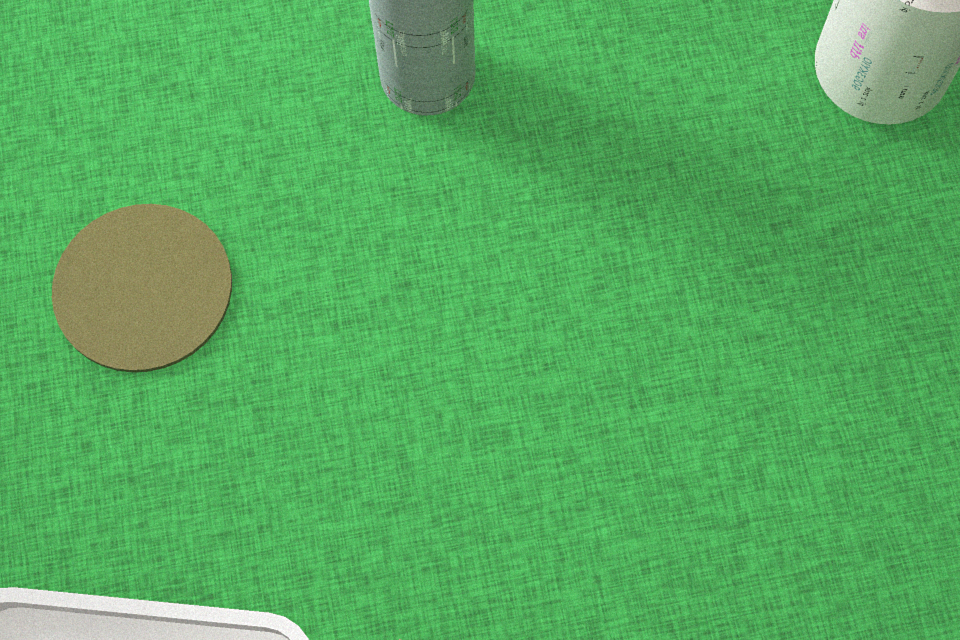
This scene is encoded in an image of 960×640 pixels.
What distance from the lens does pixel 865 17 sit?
751mm

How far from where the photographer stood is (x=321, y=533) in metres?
0.753

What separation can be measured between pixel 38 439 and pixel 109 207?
0.435ft

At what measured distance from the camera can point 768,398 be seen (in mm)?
775

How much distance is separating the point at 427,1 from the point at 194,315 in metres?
0.206

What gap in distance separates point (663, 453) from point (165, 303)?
27.1cm

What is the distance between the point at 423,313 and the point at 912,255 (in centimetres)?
26.2

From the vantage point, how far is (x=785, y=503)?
0.755 m

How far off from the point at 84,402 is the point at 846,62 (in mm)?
434

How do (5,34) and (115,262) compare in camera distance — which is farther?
(5,34)

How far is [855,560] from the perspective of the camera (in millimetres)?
745

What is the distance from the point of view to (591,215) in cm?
81.2

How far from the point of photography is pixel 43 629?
734 millimetres

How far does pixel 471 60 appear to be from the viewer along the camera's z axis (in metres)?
0.808

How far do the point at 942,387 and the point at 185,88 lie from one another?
43.9 centimetres

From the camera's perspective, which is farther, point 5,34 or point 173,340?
point 5,34

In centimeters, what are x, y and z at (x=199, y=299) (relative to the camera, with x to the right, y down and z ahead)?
(-14.7, -1.1, 79.3)

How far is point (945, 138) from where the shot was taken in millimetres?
826

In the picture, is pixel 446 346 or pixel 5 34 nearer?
pixel 446 346

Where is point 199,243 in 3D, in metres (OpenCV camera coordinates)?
(-0.150, -0.041, 0.805)

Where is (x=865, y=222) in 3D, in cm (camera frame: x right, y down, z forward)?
(20.7, -5.2, 80.9)
